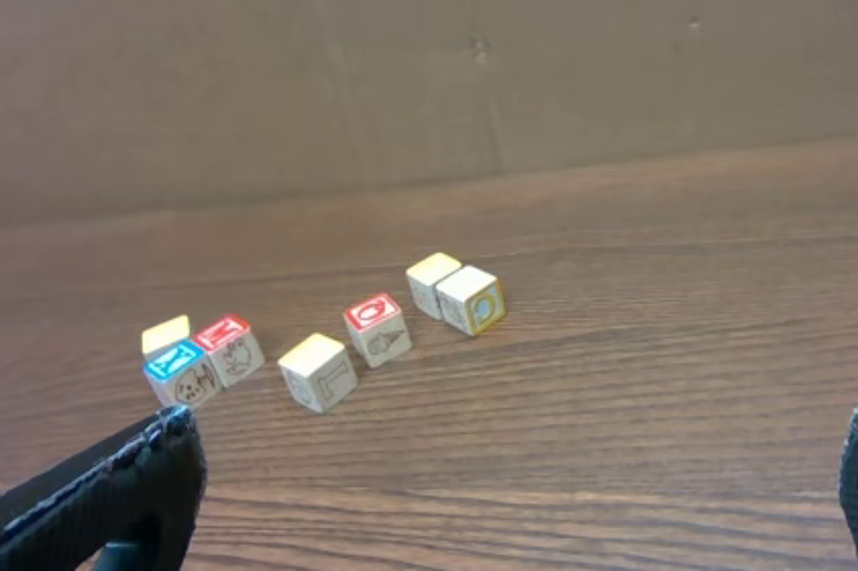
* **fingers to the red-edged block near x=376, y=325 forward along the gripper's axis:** 27.2 centimeters
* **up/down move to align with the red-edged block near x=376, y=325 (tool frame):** down by 17.1 centimeters
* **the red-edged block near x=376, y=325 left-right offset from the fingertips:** left by 9.1 centimeters
